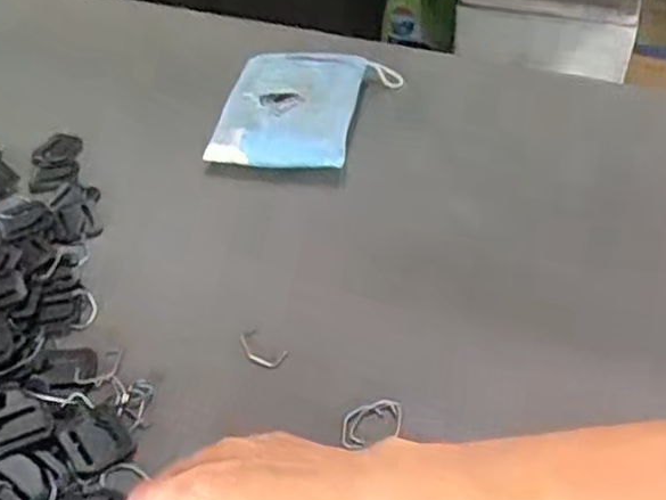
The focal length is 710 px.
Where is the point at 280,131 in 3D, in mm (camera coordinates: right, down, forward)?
(-44, -100, 603)

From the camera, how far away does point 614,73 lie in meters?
1.596

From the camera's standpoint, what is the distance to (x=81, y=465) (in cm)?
41.2

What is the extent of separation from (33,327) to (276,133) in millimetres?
243

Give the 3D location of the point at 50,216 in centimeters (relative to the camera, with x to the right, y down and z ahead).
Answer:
(-22.0, -2.6, 56.4)

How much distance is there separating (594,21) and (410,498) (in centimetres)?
149.1

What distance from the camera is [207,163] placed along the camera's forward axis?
1.987 feet

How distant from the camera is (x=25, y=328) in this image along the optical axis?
0.484 metres

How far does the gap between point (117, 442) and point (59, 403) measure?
47 mm

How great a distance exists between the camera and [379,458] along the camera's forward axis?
1.048 feet

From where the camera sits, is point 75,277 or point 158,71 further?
point 158,71

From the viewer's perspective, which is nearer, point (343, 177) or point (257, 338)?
point (257, 338)

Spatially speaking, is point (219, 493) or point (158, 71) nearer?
point (219, 493)

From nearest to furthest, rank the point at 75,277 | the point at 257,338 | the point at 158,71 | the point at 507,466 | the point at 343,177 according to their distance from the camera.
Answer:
the point at 507,466
the point at 257,338
the point at 75,277
the point at 343,177
the point at 158,71

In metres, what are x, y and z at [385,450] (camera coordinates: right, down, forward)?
(0.024, 0.092, 0.324)

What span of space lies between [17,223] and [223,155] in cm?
16.8

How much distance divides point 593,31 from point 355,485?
4.950ft

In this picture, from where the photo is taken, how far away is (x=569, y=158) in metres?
0.615

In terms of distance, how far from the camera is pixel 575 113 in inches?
23.51

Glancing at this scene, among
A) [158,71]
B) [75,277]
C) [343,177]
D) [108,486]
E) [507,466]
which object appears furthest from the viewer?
[158,71]

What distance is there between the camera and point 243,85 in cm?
64.0

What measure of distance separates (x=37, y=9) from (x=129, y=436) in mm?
573

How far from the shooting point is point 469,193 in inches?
26.23
